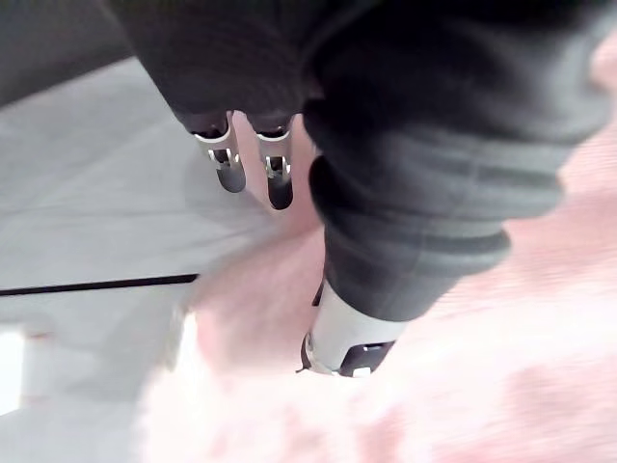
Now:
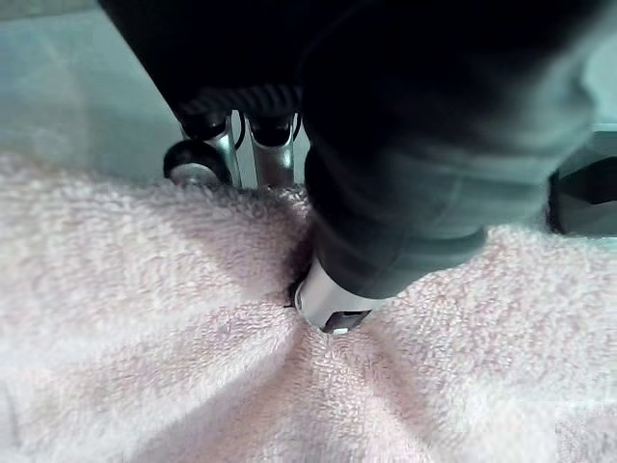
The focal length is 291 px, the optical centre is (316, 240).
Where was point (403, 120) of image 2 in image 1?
on the gripper
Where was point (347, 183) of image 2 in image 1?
on the gripper
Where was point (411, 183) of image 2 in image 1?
on the gripper
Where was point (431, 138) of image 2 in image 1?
on the gripper
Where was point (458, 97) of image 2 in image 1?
on the gripper
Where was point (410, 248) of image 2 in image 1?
on the gripper
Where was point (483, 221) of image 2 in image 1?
on the gripper
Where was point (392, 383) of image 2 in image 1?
out of view
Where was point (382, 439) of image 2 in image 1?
out of view
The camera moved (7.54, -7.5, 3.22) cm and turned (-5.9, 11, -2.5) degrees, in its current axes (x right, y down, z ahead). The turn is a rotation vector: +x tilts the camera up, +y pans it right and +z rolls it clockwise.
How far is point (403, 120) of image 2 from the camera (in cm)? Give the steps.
In image 1: it moves with the camera, so can't triangulate
Depth ≈ 5.1 cm
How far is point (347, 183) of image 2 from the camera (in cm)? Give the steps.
In image 1: it moves with the camera, so can't triangulate
Depth ≈ 6.4 cm
